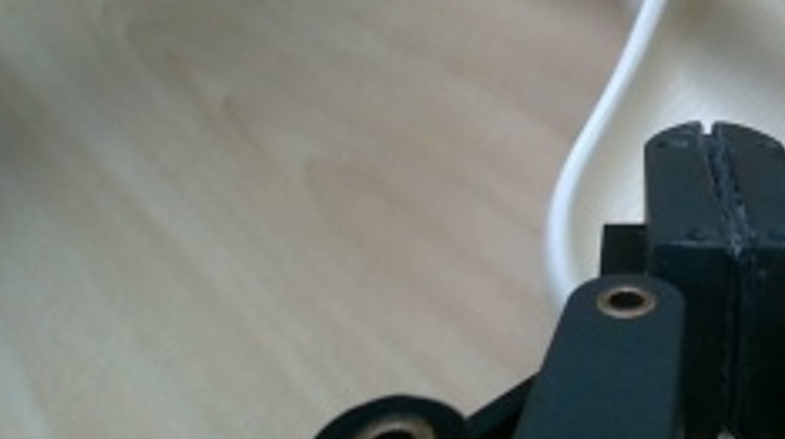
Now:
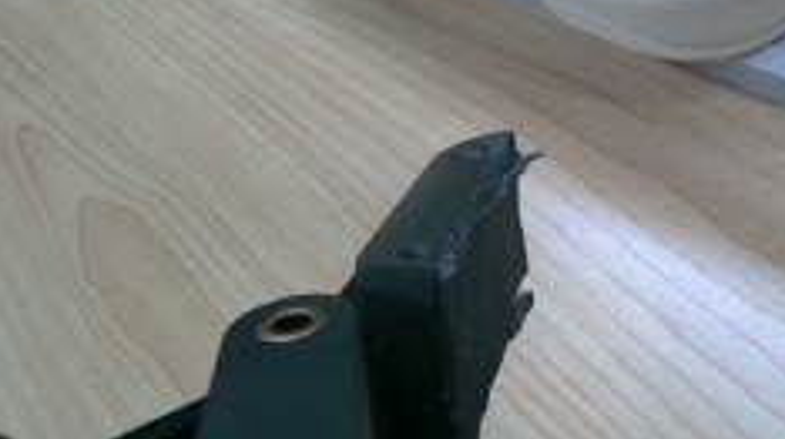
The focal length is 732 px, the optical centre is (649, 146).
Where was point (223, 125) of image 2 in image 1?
[439, 89]
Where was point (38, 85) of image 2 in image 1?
[234, 61]
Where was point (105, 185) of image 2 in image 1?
[328, 147]
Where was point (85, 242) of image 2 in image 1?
[321, 198]
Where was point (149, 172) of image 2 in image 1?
[372, 133]
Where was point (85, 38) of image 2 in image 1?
[273, 18]
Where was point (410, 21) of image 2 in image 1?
out of view
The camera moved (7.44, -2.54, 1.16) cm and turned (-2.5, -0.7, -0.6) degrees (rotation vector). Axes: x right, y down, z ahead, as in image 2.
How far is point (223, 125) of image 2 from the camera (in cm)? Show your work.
In image 1: (439, 89)
Lens distortion: small
With the camera's turn undone = (439, 89) rotated by (2.5, 0.7, 0.6) degrees = (449, 55)
Disparity in x = 449 - 223 = 226 px
Pixels from centre = 449 - 649 = -200 px
Depth = (focal length · move right - pixels from centre · move ahead) / disparity = (732 · 7.44 - (-200) · 1.16) / 226 = (5446.08 - (-232)) / 226 = 5678.08 / 226 = 25.1 cm
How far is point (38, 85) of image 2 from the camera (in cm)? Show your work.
In image 1: (234, 61)
Lens distortion: small
With the camera's turn undone = (234, 61) rotated by (2.5, 0.7, 0.6) degrees = (244, 25)
Disparity in x = 244 - 38 = 206 px
Pixels from centre = 244 - 649 = -405 px
Depth = (focal length · move right - pixels from centre · move ahead) / disparity = (732 · 7.44 - (-405) · 1.16) / 206 = (5446.08 - (-469.8)) / 206 = 5915.88 / 206 = 28.7 cm
